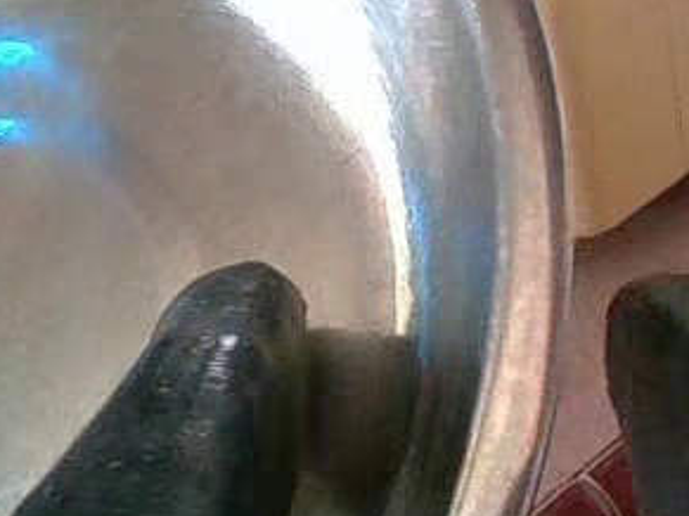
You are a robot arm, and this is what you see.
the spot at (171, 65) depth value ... 14.5 centimetres
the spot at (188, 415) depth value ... 7.0 centimetres
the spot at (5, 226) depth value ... 14.8 centimetres
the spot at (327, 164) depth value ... 12.6 centimetres
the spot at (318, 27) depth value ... 13.0 centimetres
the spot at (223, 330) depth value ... 8.0 centimetres
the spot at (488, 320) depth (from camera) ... 7.4 centimetres
